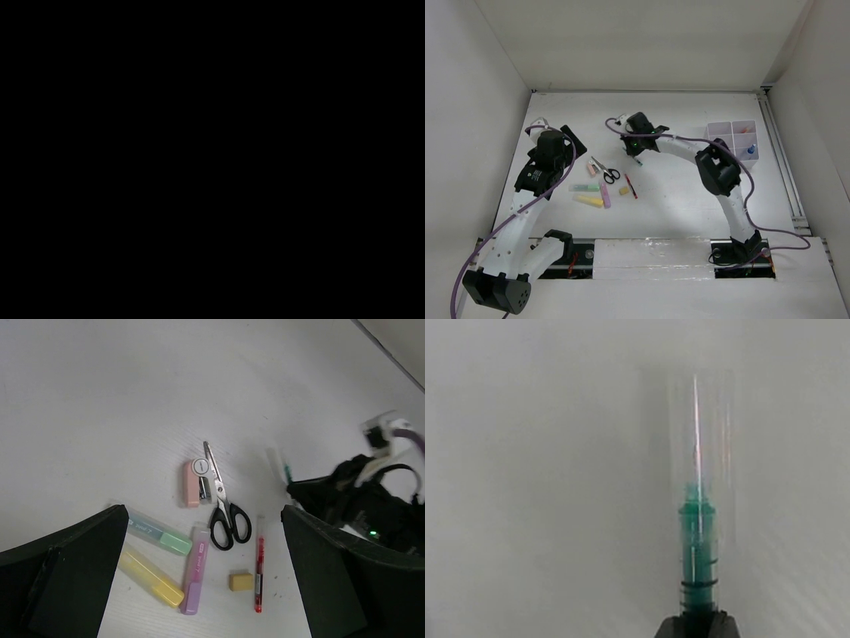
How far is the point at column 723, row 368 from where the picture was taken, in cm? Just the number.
15.1
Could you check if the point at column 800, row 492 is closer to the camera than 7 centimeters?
no
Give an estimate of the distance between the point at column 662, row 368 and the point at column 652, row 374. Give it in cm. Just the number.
0.3
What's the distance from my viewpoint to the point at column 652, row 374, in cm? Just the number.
15.6
